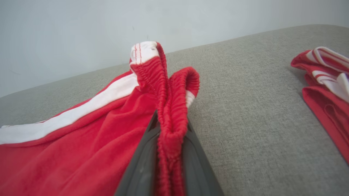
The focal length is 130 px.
Pixel (69, 128) has a depth from the camera of 5.7 in.
The difference in camera distance, pixel (190, 13) minus pixel (225, 146), is 10.3 in.
The real-world distance between pixel (190, 13) and pixel (172, 51) is approximately 4.8 in.
From where the picture was taken, pixel (102, 73) is about 10.9 in away.
Relative to the camera, pixel (115, 32) sits at a depth of 16.0 in.
Relative to the camera, pixel (172, 51) sits at a depth of 17.7 in.
